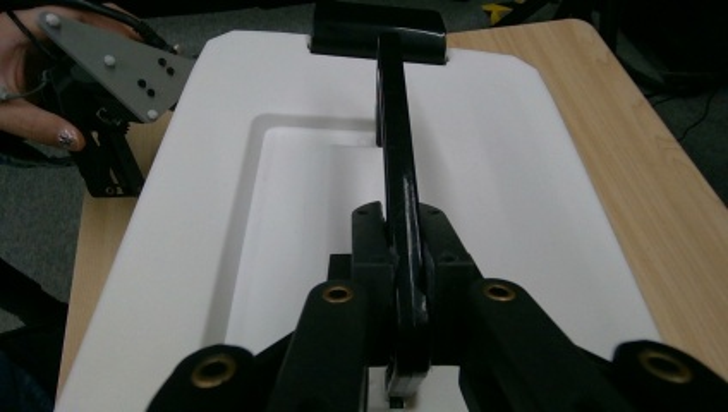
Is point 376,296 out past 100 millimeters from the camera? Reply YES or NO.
NO
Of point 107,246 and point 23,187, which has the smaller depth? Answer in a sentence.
Point 107,246 is closest.
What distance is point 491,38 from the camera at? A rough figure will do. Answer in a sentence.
It's about 460 millimeters away.
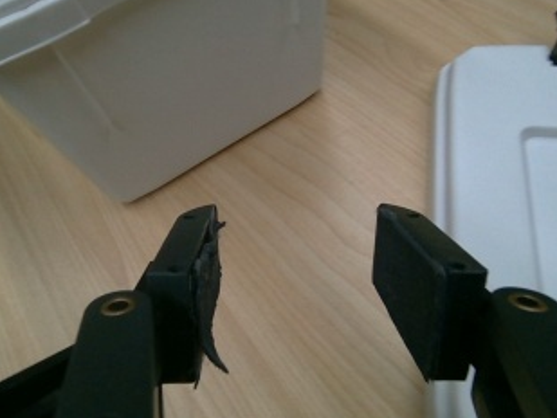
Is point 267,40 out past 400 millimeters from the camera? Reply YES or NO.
NO
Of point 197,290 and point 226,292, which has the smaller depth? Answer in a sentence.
Point 197,290 is closest.
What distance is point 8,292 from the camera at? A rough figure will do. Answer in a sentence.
It's about 217 millimeters away.
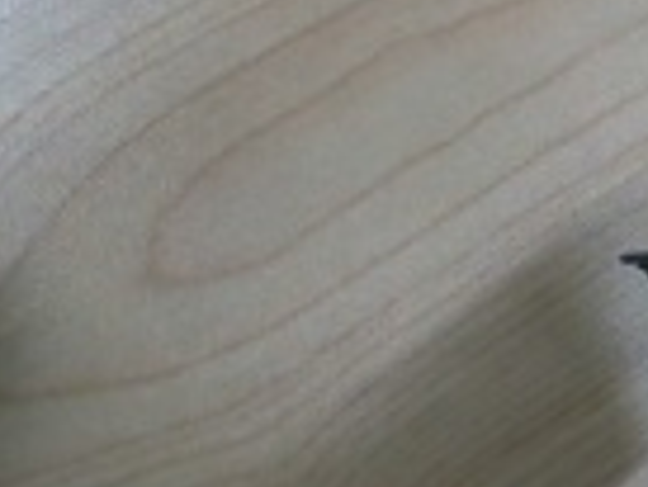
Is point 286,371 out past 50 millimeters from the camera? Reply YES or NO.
YES
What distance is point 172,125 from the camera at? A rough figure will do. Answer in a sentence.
It's about 110 millimeters away.
